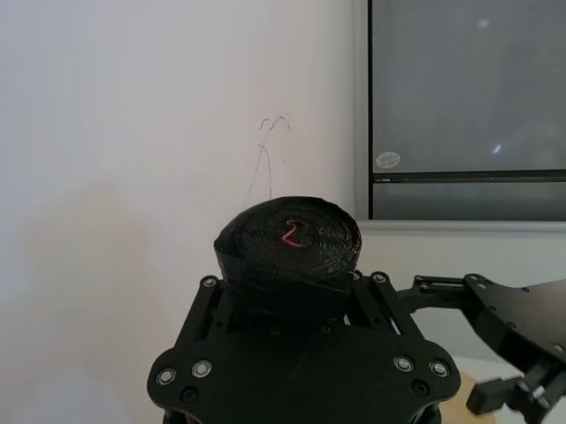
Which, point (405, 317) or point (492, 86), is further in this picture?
point (492, 86)

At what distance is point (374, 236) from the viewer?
3.620ft

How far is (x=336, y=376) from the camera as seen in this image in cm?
11.1

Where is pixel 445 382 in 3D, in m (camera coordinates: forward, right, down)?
(0.109, 0.052, 0.053)

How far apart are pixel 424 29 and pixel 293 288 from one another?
1.25 m

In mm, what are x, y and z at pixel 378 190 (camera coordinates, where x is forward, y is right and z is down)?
(1299, 358, -86)

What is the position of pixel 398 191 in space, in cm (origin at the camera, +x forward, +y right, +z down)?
(128.2, 42.9, -8.2)

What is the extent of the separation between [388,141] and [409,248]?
40.0 cm

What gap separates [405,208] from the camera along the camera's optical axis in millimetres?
1293

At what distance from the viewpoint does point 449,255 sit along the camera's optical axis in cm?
105.0

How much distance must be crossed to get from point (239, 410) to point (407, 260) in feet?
3.49

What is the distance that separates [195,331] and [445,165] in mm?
1259

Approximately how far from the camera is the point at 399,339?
0.400ft

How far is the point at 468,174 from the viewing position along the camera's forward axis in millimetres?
1197

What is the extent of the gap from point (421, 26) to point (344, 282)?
1.23m

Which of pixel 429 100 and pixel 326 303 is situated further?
pixel 429 100

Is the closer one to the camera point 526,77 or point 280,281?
point 280,281

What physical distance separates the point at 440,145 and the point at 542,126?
0.990 feet

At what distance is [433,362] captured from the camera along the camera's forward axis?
11.8 cm

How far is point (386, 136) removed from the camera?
1.24m

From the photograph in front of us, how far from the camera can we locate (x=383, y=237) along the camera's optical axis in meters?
1.10
